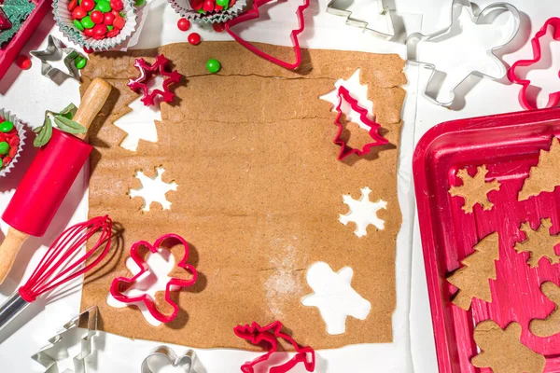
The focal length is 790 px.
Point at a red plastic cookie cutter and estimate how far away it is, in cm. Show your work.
Position in the image: (169, 286)
Opposite edges: (135, 302), (184, 239)
Apparent span = √((184 - 135)² + (302 - 239)²) = 80 px
Physical span ≈ 7.2 cm
Depth = focal length × physical span / apparent span = 790 × 7.2 / 80 = 71.1 cm
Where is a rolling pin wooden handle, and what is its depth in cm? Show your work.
Position in the image: (91, 103)
Opposite edges: (76, 136), (103, 80)
Apparent span = √((103 - 76)² + (136 - 80)²) = 62 px
Physical span ≈ 5.7 cm
Depth = focal length × physical span / apparent span = 790 × 5.7 / 62 = 72.6 cm
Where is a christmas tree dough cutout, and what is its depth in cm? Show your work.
Position in the image: (476, 273)
Opposite edges: (460, 307), (496, 232)
Apparent span = √((496 - 460)² + (307 - 232)²) = 83 px
Physical span ≈ 7.6 cm
Depth = focal length × physical span / apparent span = 790 × 7.6 / 83 = 72.3 cm
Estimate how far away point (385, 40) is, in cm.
74.9
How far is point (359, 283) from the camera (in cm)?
73.4
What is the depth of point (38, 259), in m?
0.742
